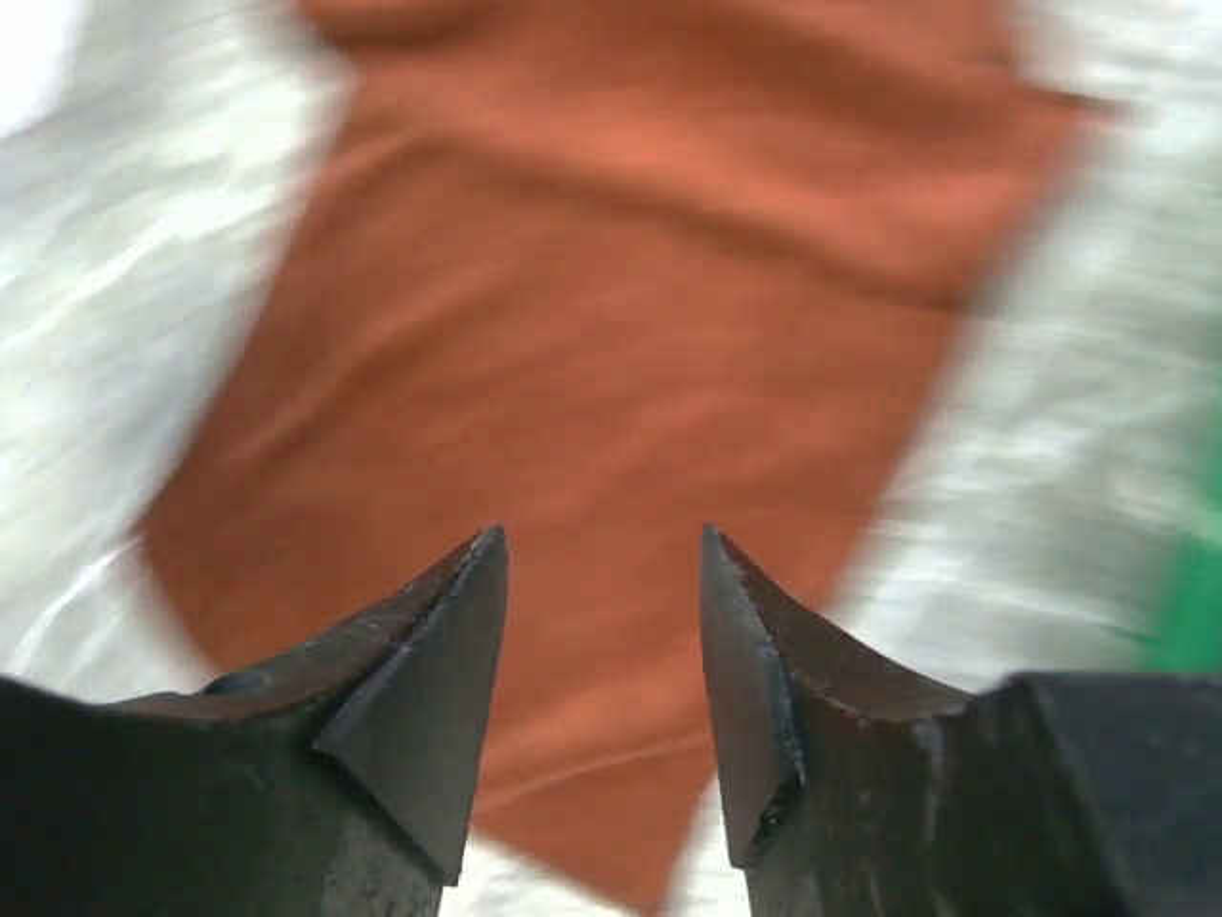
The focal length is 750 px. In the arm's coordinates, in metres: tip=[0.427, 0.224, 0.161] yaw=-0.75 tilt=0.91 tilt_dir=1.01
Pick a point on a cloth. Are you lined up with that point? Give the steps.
Cloth: pixel (634, 262)
Going straight down, the gripper lands at: (703, 509)
Offset right in the image: about -0.028 m
Offset up in the image: about 0.097 m
Image right, in the arm's axes = (cos(yaw), sin(yaw)) = (cos(-0.75), sin(-0.75)) = (0.732, -0.682)
Image up, in the arm's axes = (-sin(yaw), cos(yaw)) = (0.682, 0.732)
Move = offset right * image right + offset up * image up = -0.028 * (0.732, -0.682) + 0.097 * (0.682, 0.732) = (0.046, 0.090) m
Target = tip + move = (0.427, 0.224) + (0.046, 0.090) = (0.473, 0.314) m
Length of the move = sqrt(0.046^2 + 0.090^2) = 0.101 m
Lined up (within 0.02 m)? 0.101 >= 0.02, so no
